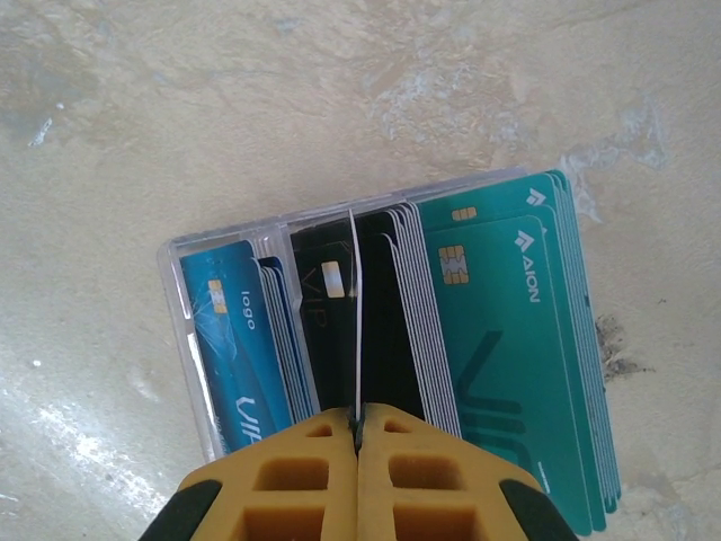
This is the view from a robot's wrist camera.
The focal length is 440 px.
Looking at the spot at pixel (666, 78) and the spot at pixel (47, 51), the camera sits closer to the spot at pixel (47, 51).
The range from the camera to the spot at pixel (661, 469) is 19.7 cm.
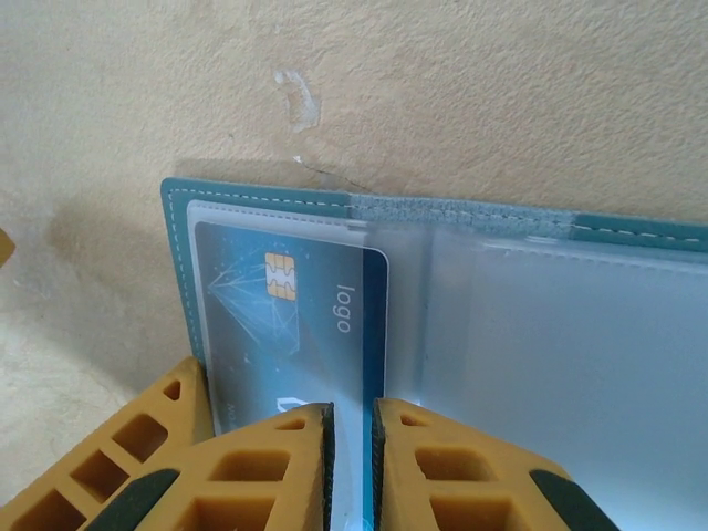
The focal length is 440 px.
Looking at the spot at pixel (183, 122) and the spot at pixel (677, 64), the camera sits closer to the spot at pixel (677, 64).
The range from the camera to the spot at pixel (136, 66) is 11.8 cm.
